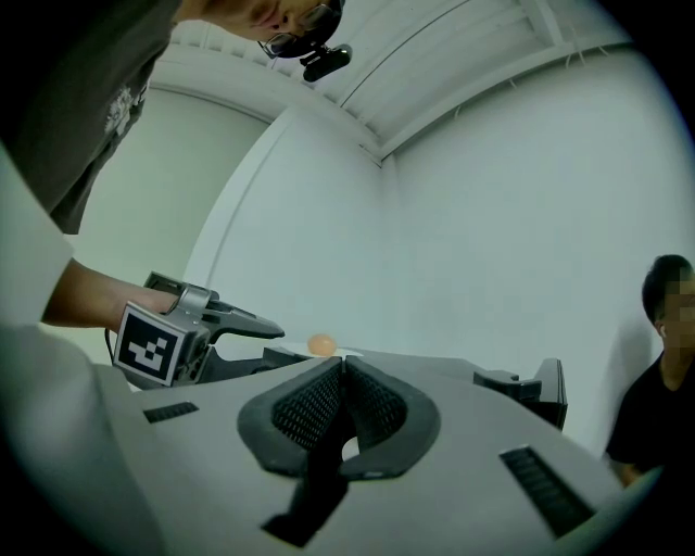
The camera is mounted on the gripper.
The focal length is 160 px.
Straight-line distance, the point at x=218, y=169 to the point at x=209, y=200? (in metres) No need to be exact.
about 0.24 metres

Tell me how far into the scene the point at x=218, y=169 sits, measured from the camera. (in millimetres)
about 760 millimetres

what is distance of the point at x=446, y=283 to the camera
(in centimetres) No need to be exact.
about 78 centimetres

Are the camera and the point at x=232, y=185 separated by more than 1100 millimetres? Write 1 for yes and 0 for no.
0

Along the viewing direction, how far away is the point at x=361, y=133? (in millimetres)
about 1271 millimetres

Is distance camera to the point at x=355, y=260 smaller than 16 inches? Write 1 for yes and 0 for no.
0

